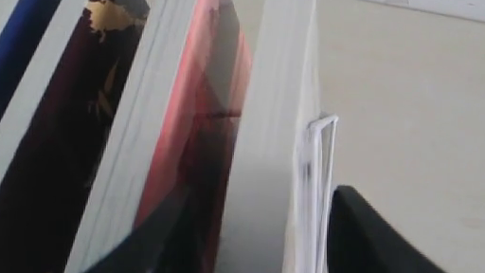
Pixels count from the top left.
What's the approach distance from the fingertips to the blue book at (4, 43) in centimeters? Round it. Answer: 7cm
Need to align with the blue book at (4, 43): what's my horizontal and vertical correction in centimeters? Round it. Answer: Left: 9cm, up: 3cm
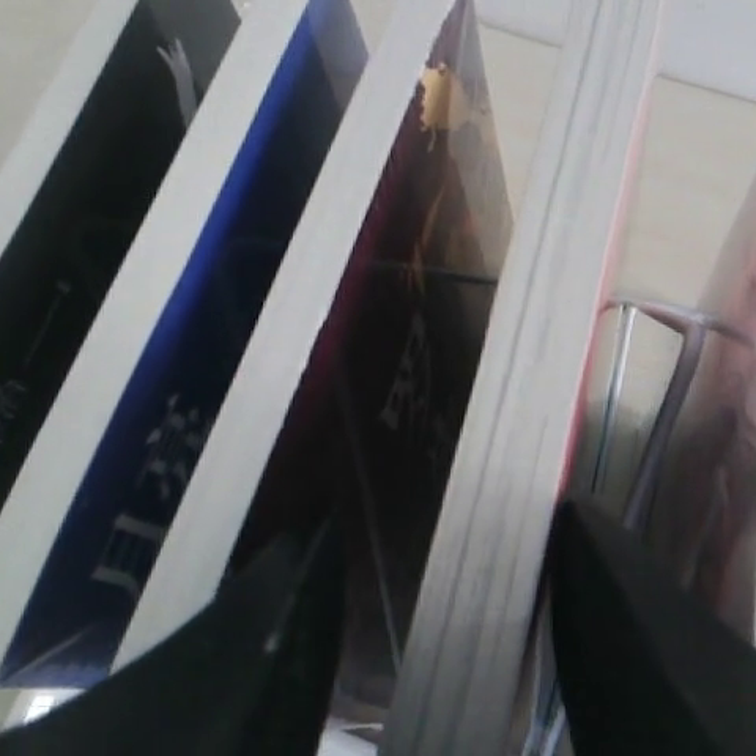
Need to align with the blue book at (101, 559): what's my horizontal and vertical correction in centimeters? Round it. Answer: Left: 6cm, down: 0cm
